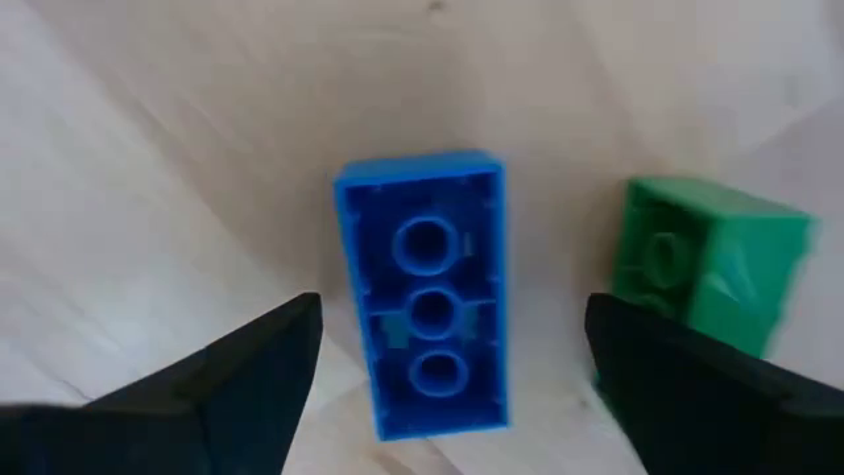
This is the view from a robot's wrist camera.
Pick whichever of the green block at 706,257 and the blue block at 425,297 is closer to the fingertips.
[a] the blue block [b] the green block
a
